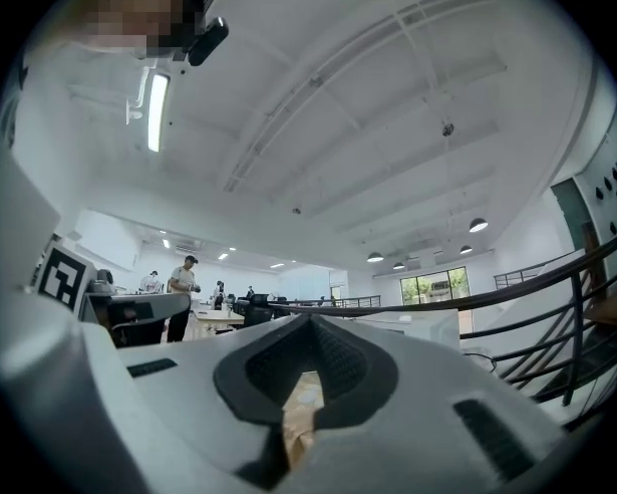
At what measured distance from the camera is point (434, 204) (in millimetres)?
3795

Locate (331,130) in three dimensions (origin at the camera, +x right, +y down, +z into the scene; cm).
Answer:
(39.9, -200.4, 217.4)

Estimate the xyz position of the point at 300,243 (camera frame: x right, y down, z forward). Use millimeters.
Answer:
(-251, -109, 4691)

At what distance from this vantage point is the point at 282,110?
67.21 inches

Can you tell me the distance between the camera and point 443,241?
17.398 ft

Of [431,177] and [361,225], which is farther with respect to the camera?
[361,225]

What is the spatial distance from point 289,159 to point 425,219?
16.181 feet

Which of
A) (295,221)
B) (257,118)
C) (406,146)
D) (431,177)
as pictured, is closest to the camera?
(257,118)

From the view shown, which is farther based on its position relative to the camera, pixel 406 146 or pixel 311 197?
pixel 311 197

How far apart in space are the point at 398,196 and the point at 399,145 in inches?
68.23

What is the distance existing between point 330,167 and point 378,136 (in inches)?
46.05

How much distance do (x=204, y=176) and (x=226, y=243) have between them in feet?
5.436

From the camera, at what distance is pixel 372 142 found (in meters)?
2.367

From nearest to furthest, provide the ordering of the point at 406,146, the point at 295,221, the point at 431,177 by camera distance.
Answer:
the point at 406,146
the point at 431,177
the point at 295,221

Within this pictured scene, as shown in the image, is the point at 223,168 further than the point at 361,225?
No

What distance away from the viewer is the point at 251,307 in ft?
6.555

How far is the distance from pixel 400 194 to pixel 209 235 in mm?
5060

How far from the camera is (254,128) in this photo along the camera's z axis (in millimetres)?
1863

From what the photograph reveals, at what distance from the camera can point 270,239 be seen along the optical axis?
4.080 m

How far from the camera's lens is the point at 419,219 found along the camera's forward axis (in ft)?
15.195

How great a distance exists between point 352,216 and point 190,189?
15.413 ft

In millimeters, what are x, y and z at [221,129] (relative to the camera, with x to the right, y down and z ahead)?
(-1453, -1947, 1894)

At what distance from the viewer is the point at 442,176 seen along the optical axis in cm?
285.1
